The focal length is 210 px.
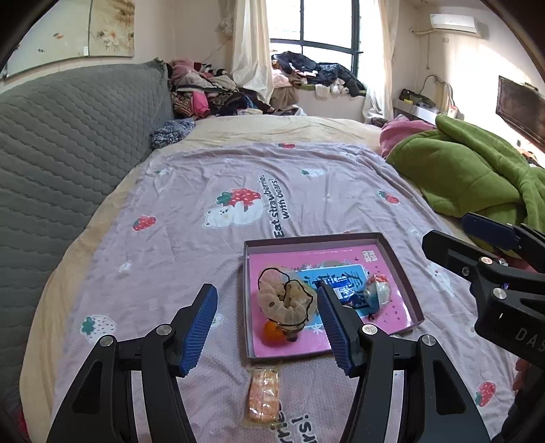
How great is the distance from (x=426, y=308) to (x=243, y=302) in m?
0.35

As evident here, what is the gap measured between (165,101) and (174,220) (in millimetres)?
1246

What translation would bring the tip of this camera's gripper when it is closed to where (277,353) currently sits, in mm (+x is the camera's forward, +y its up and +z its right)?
(145, -142, 13)

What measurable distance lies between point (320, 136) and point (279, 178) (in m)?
0.58

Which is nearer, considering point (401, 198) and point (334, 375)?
point (334, 375)

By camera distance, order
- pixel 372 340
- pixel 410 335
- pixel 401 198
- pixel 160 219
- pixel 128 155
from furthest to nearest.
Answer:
pixel 128 155
pixel 401 198
pixel 160 219
pixel 410 335
pixel 372 340

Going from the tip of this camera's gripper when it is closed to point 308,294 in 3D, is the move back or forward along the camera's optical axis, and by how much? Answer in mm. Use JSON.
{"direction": "forward", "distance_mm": 168}

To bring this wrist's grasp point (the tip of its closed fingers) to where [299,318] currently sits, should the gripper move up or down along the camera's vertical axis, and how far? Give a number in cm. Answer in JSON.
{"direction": "down", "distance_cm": 7.8}

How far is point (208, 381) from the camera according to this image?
23.4cm

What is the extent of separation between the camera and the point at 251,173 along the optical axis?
652 mm

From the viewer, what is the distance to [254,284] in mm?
367

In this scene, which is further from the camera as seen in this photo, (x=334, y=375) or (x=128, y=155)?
(x=128, y=155)

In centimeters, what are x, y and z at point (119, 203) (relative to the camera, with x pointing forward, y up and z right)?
(54.6, 9.6, -47.8)

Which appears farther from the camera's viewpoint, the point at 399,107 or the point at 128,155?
the point at 399,107

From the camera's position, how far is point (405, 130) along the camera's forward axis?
0.64 meters

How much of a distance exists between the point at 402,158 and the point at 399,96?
8.602 feet

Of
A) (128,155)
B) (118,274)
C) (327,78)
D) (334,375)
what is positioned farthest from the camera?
(327,78)

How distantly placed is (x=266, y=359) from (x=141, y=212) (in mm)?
492

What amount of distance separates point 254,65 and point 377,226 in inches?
86.81

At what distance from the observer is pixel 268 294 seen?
0.938ft

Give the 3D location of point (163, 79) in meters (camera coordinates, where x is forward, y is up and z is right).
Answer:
(1.093, 1.136, -0.776)

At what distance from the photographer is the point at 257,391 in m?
0.22

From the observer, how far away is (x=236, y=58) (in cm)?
167.4

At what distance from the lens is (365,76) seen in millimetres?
2242

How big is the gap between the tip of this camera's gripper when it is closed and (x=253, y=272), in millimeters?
260

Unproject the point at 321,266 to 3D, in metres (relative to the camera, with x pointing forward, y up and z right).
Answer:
(0.395, -0.063, 0.101)

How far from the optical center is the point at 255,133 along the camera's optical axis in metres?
1.04
